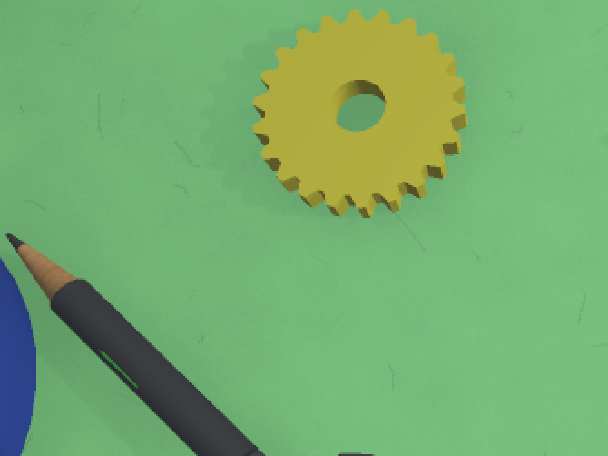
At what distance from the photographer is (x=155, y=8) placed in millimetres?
237

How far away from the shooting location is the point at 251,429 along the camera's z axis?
195mm

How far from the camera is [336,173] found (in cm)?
20.1

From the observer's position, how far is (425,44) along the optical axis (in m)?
0.20

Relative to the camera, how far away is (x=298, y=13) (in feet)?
0.74

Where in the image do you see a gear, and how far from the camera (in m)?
[378,149], 0.200 m

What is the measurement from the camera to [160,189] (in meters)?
0.22

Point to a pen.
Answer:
(155, 380)
